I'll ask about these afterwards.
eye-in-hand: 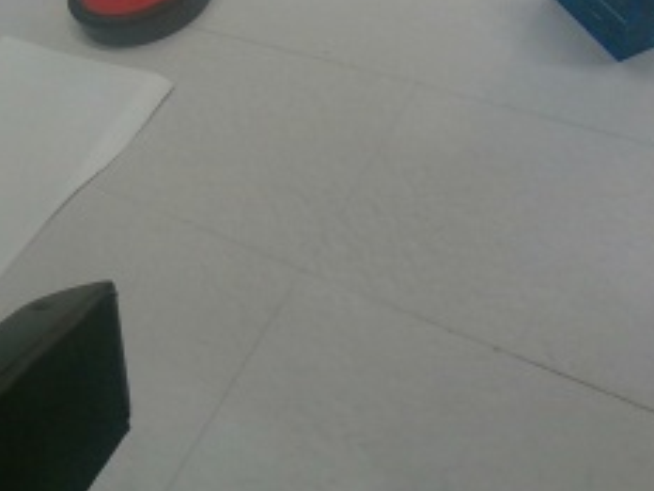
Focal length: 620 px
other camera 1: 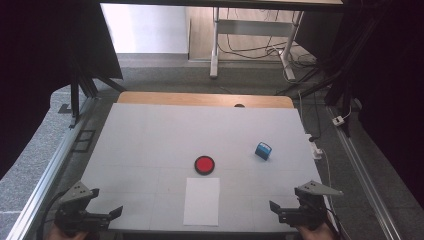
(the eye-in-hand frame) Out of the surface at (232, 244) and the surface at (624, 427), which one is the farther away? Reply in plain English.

The surface at (232, 244) is further.

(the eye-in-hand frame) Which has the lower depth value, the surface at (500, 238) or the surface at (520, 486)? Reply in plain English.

The surface at (520, 486).

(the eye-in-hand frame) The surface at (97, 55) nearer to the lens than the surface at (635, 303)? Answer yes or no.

No.

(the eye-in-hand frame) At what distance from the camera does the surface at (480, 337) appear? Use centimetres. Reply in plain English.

It's about 18 cm away.

